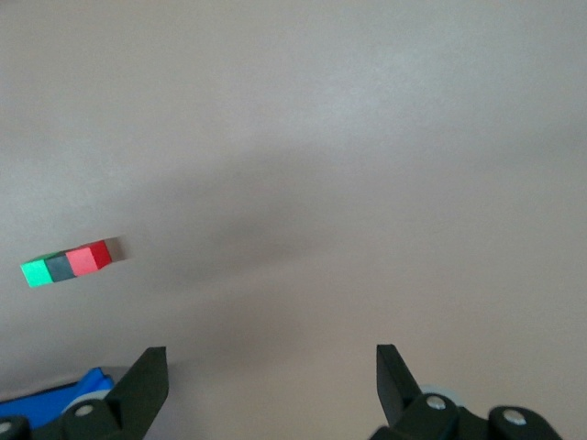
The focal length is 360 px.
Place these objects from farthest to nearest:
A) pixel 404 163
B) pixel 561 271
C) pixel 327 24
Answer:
pixel 561 271
pixel 404 163
pixel 327 24

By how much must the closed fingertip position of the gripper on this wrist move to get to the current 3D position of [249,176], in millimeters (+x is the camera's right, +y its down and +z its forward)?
(-51, -121, 318)

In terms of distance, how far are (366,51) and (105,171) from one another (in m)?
0.379

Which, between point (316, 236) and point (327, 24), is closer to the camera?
point (327, 24)

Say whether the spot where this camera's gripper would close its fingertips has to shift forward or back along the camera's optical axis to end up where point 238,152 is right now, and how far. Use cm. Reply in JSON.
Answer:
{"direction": "forward", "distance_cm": 31.0}

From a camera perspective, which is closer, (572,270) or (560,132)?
(560,132)

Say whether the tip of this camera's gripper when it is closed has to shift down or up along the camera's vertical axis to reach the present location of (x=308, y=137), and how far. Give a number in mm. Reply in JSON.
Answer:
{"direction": "up", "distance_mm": 170}

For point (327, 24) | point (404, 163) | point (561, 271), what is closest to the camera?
point (327, 24)

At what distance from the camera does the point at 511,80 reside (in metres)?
0.442

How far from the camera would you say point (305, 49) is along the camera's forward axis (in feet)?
1.444

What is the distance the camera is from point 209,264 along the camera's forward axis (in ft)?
1.685

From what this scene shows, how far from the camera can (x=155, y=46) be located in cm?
44.4

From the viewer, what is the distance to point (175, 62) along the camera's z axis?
0.448m

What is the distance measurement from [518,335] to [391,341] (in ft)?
0.627

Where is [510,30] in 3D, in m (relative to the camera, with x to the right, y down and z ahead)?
(0.262, -0.233, 0.428)

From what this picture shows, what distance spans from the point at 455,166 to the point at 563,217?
0.171m

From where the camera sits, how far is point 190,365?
55.6 cm

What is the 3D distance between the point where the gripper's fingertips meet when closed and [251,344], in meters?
0.405

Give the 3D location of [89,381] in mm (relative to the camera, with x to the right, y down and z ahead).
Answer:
(-311, 242, 530)

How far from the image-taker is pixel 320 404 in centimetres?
56.8

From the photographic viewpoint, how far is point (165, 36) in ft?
1.446

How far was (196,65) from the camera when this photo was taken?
0.448m

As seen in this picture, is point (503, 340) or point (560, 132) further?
point (503, 340)

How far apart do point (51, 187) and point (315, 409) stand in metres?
0.519

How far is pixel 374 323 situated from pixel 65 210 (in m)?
0.476

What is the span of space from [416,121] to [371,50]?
0.347 feet

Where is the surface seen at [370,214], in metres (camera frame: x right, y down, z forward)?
(0.103, -0.009, 0.490)
